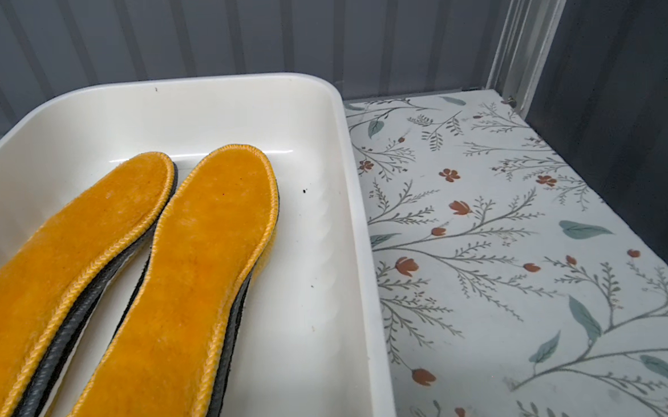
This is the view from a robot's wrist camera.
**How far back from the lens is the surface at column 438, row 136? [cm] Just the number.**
38.3

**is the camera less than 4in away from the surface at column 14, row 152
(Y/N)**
N

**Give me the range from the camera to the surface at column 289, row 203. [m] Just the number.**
0.308

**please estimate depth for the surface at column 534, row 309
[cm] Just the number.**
24.6

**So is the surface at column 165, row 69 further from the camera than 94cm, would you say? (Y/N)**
N

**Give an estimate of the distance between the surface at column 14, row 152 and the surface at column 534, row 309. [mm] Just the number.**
363

